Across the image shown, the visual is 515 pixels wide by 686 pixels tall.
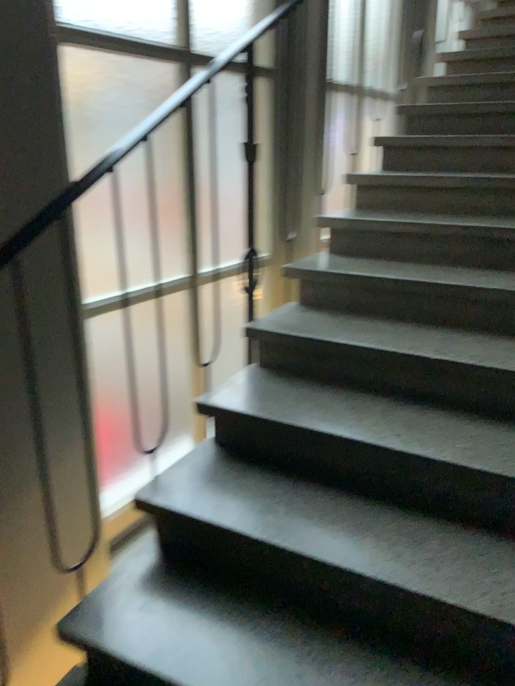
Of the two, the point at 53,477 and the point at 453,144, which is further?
the point at 453,144

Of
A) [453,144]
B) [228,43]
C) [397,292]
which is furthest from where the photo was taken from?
[453,144]

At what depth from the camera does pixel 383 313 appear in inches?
81.0

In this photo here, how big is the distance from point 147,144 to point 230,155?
2.01 feet

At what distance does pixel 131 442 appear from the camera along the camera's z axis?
2.50m

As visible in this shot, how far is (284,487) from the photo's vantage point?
1.60 m

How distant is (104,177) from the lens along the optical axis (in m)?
2.00

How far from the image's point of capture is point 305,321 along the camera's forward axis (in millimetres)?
2051

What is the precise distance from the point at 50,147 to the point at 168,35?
97 centimetres

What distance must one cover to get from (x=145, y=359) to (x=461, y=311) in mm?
1302

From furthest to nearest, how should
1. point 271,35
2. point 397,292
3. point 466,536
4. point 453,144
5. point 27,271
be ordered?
point 453,144, point 271,35, point 397,292, point 27,271, point 466,536

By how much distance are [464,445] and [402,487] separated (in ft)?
0.66

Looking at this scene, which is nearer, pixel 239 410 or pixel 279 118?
pixel 239 410

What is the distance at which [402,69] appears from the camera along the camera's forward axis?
3291 mm

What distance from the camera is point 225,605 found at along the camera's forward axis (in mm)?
1382

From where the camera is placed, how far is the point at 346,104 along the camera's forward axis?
2688 millimetres

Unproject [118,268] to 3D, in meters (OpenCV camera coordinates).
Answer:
(-0.51, -0.25, 2.12)

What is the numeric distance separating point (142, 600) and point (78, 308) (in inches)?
34.5

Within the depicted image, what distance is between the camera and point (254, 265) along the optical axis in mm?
2275

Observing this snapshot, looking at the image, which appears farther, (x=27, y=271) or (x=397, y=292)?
(x=397, y=292)

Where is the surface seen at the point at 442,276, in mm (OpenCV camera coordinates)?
(640, -205, 1972)

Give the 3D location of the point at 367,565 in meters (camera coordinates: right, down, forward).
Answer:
(0.25, 0.52, 1.30)

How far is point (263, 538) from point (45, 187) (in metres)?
1.06
